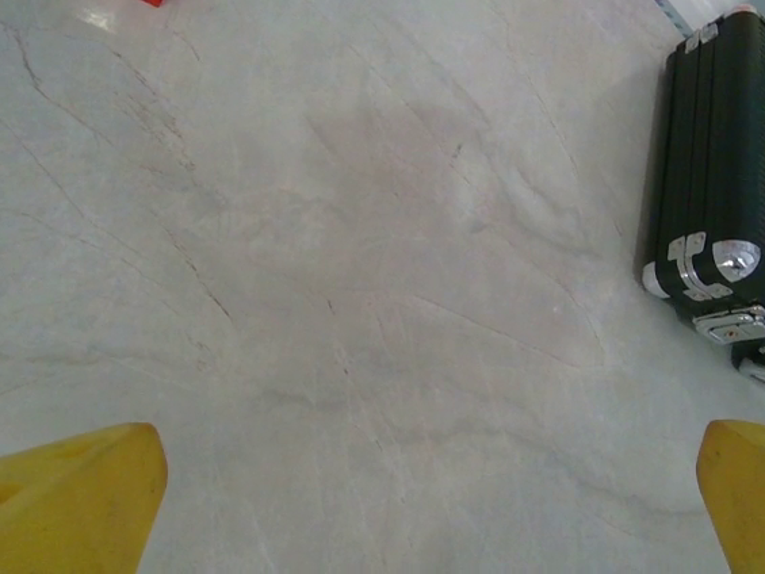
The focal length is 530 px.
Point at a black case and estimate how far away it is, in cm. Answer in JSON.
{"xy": [756, 249], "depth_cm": 25.9}
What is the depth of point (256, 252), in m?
0.21
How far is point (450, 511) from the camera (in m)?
0.22
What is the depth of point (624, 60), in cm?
37.6
